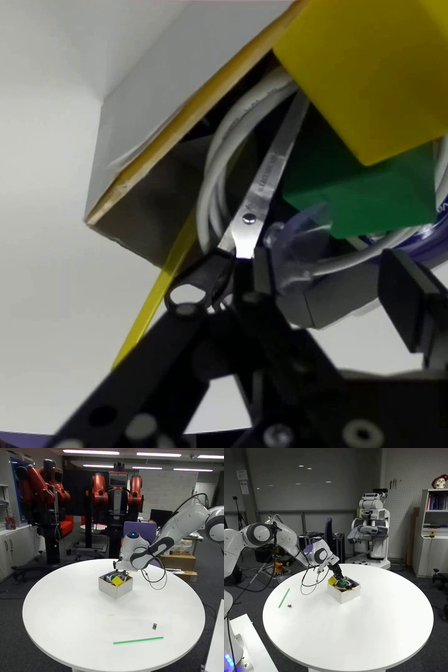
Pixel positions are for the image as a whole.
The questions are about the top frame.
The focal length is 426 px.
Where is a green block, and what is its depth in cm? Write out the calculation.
Position in the image: (373, 193)
Opposite edges: (285, 172), (435, 199)
Size in pixels = sqrt((435 - 285)**2 + (199 - 172)**2) = 152 px
True size ~ 6.6 cm
Distance = focal length * true size / size in pixels = 426 * 6.6 / 152 = 18.5 cm
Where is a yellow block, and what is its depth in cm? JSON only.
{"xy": [399, 74], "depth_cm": 10.7}
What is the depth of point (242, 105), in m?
0.16
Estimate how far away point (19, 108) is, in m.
0.25
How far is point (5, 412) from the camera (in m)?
0.53
